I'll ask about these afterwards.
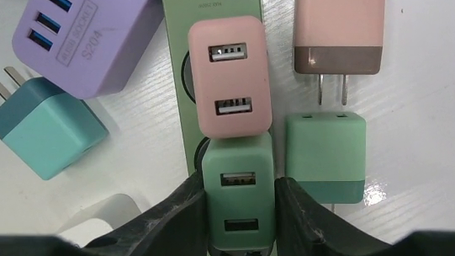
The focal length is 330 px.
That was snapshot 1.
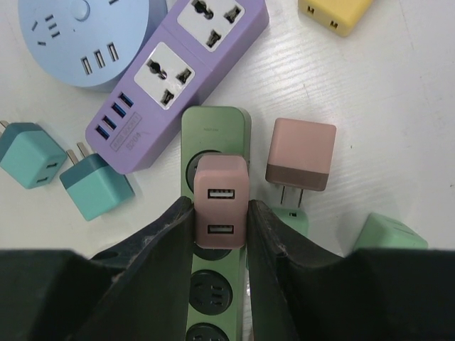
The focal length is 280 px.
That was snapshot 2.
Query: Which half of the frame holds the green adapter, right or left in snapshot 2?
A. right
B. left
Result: B
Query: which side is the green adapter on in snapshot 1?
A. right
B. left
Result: A
